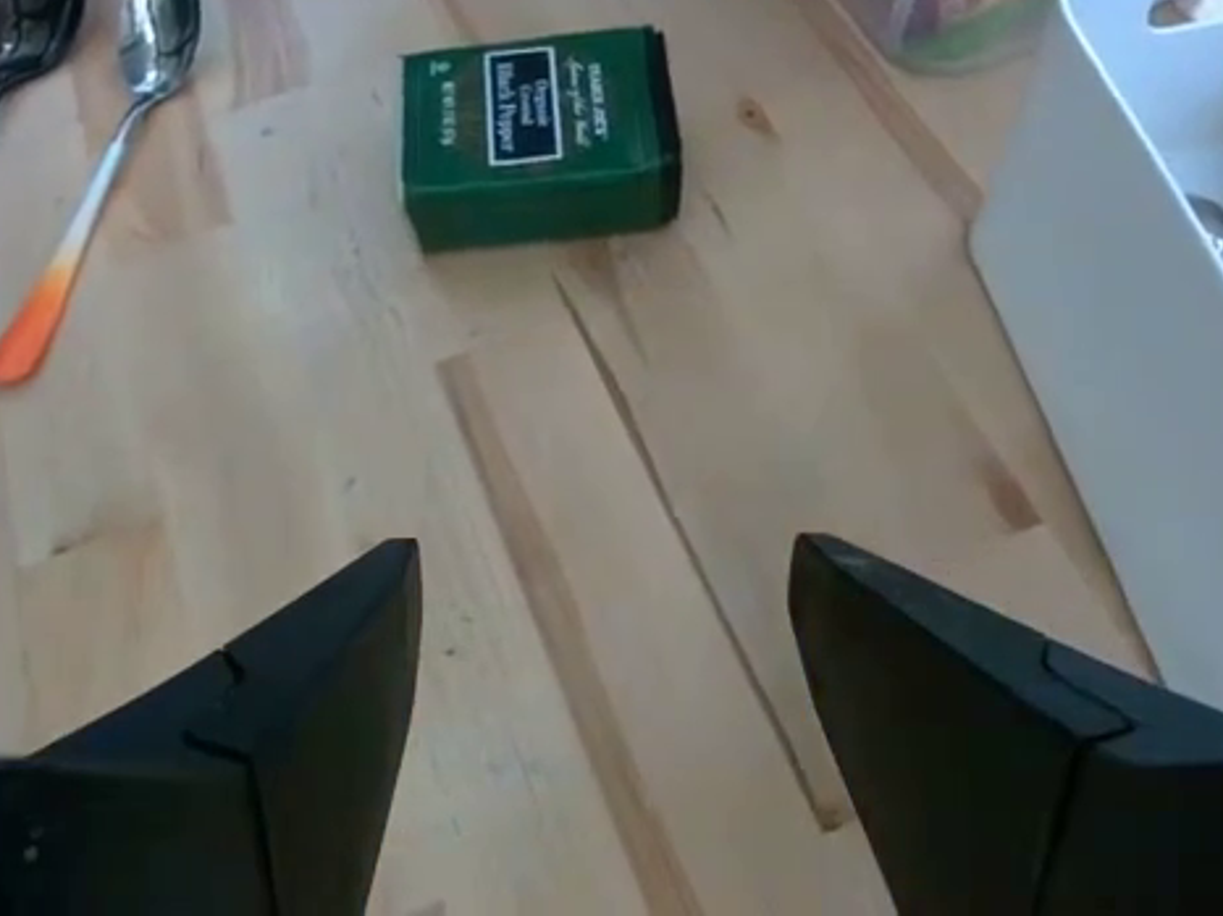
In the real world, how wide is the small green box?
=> 78 mm
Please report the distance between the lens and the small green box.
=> 249 mm
